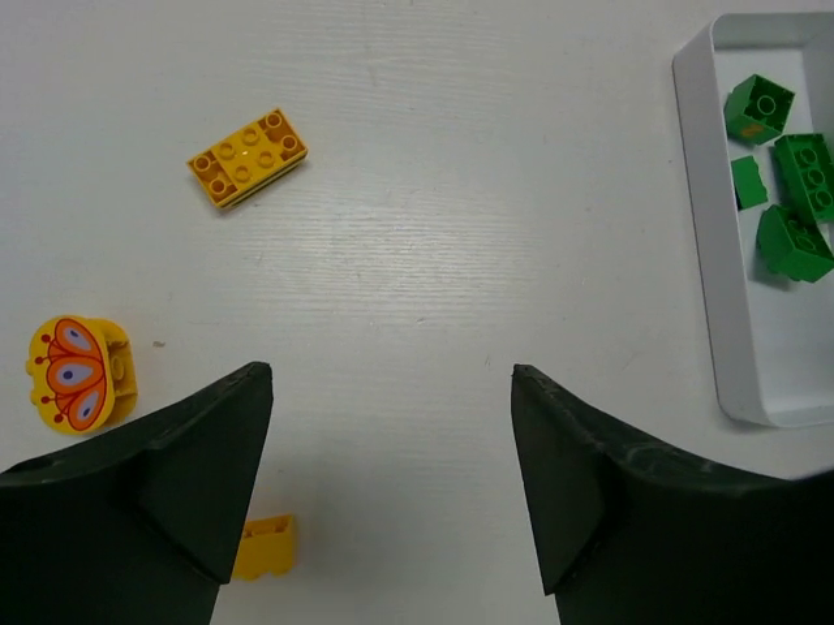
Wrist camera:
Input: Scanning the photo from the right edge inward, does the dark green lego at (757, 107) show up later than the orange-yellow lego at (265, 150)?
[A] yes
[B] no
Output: [B] no
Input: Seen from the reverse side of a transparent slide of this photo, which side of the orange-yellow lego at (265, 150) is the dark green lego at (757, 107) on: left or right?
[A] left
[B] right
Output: [A] left
